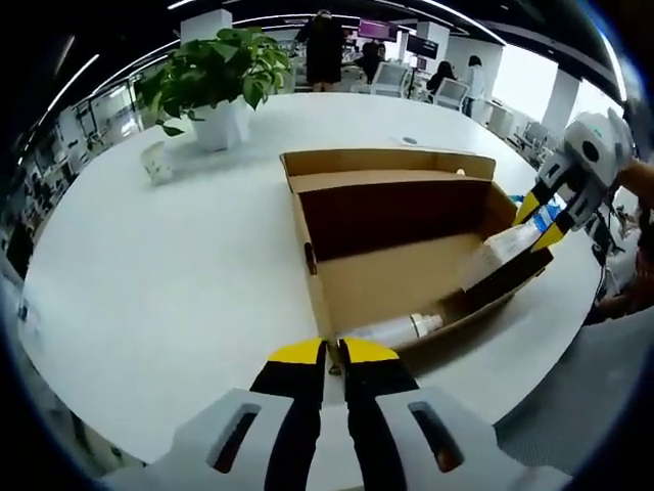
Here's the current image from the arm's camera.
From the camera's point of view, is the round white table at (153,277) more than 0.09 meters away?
Yes.
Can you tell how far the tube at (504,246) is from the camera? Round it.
About 0.15 meters.
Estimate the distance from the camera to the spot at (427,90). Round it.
About 2.34 meters.
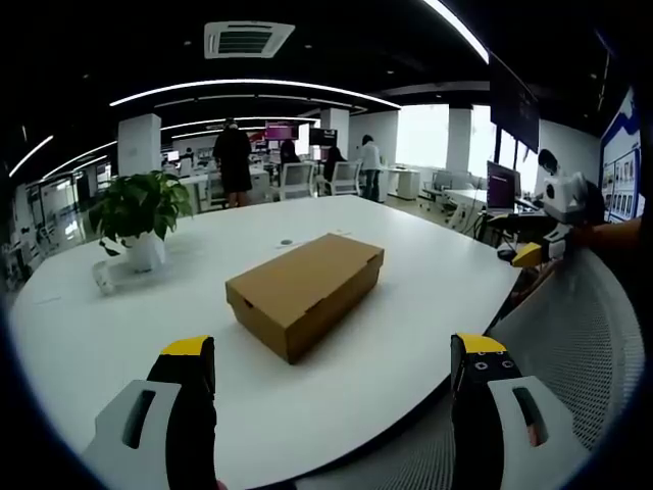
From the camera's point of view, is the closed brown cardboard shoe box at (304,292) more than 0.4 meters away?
No.
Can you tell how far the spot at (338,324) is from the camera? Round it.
About 0.39 meters.
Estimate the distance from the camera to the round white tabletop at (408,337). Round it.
About 0.35 meters.
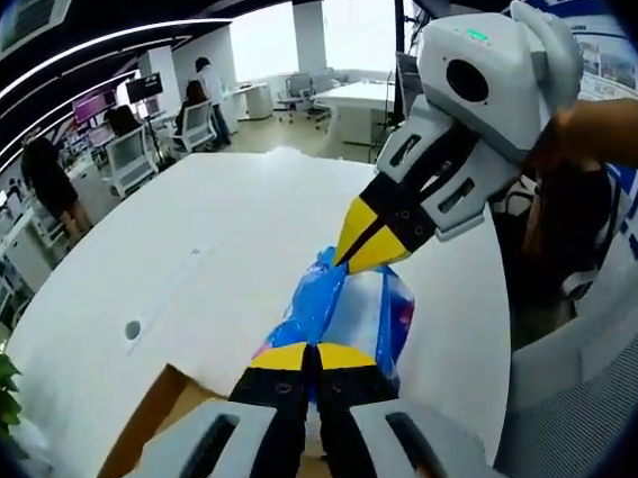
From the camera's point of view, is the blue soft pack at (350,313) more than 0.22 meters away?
No.
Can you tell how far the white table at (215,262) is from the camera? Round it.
About 0.43 meters.
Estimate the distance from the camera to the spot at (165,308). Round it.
About 0.35 meters.
